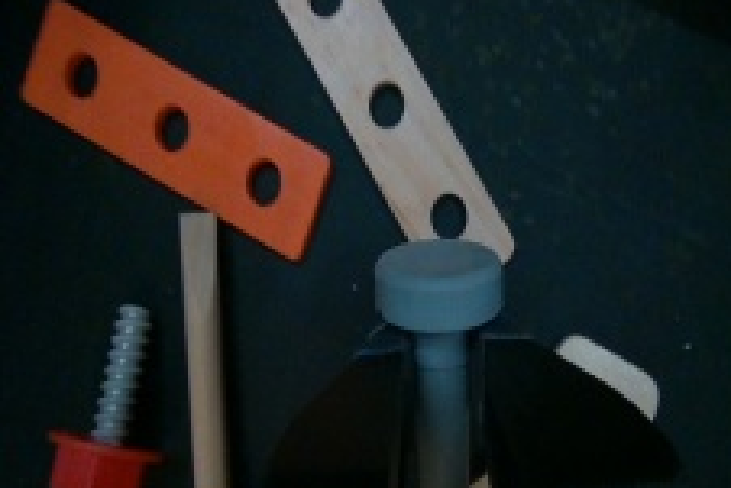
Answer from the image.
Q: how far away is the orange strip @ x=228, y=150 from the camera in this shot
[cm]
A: Seen from the camera, the orange strip @ x=228, y=150 lies at a depth of 17.7 cm.
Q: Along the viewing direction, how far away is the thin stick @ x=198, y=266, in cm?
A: Measured from the camera, the thin stick @ x=198, y=266 is 17.2 cm away.
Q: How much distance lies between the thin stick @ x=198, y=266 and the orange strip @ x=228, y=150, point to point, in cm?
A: The distance separating the thin stick @ x=198, y=266 and the orange strip @ x=228, y=150 is roughly 3.2 cm.
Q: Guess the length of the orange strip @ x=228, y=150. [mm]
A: In real life, the orange strip @ x=228, y=150 is about 114 mm long.
